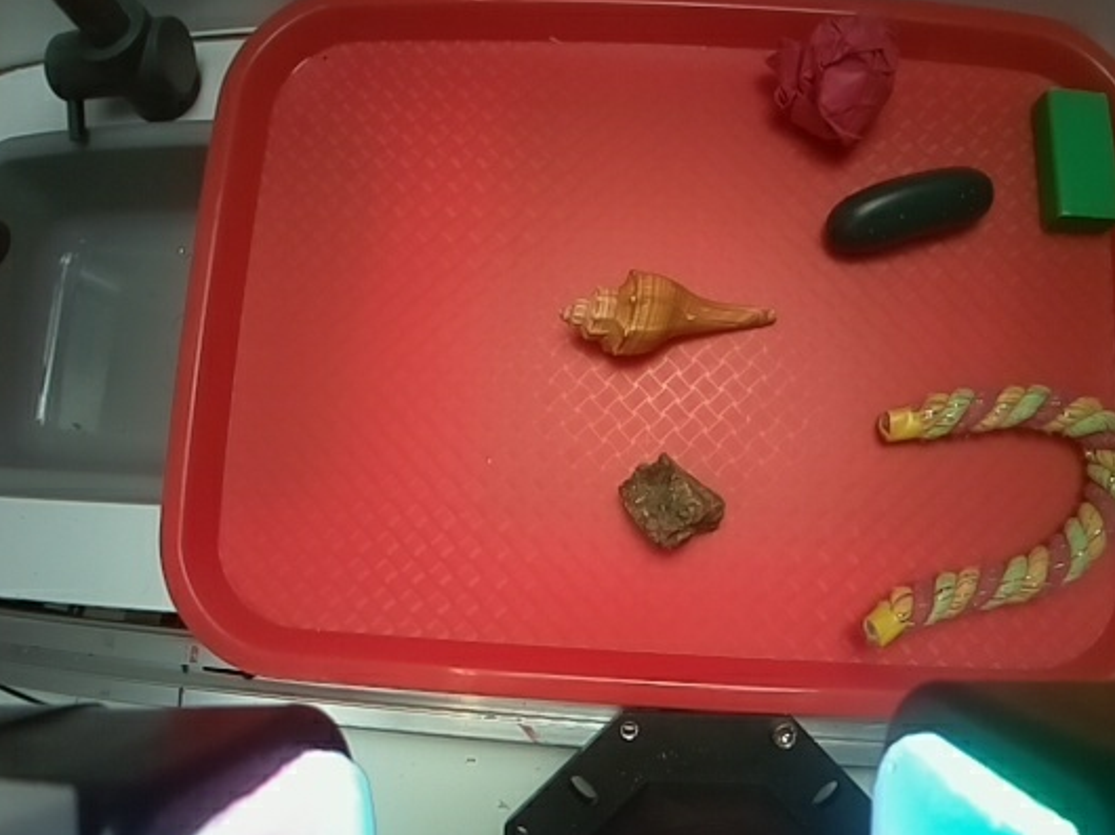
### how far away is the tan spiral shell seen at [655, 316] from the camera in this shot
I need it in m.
Roughly 0.265 m

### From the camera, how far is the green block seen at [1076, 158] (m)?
Roughly 0.278 m

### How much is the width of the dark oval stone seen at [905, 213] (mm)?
Roughly 27 mm

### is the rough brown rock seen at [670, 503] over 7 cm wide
No

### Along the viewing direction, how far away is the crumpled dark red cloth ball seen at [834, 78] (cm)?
Roughly 26.3 cm

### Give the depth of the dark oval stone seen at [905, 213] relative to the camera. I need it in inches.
Roughly 10.8 in

